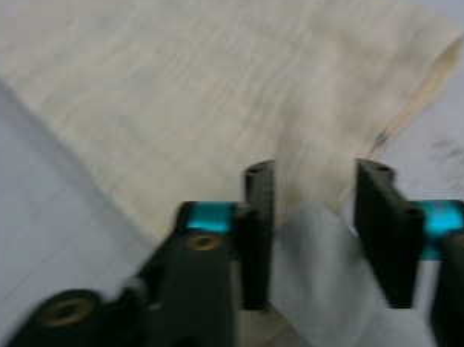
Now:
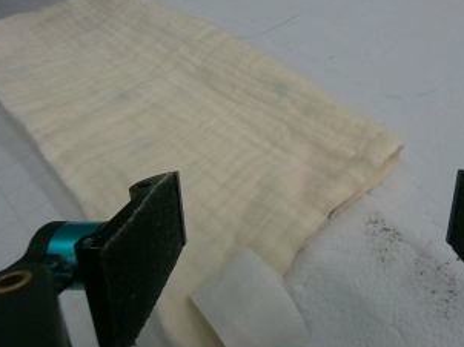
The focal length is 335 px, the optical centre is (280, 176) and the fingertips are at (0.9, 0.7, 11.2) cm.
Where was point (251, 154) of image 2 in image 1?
[268, 70]
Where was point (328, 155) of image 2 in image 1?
[364, 54]
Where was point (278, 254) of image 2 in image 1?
[324, 199]
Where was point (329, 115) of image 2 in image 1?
[363, 0]
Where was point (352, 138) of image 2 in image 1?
[395, 26]
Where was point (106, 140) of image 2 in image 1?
[97, 78]
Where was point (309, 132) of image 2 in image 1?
[336, 23]
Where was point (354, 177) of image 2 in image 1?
[402, 81]
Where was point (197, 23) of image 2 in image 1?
out of view
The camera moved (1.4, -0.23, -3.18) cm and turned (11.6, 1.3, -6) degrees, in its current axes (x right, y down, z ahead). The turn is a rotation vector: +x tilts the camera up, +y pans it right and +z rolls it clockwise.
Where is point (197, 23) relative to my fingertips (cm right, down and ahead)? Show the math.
Same point in image 1: out of view, so can't triangulate
Depth: about 23.9 cm
Right of the camera = (x - centre x) * depth / focal length = (197 - 280) * 23.9 / 335 = -5.9 cm
Down from the camera = (y - centre y) * depth / focal length = (23 - 176) * 23.9 / 335 = -10.9 cm
From the fingertips = (right, down, depth) - fingertips = (-5.9, -10.9, 23.9) - (0.9, 0.7, 11.2) = (-6.8, -11.6, 12.7) cm
Between the fingers? no
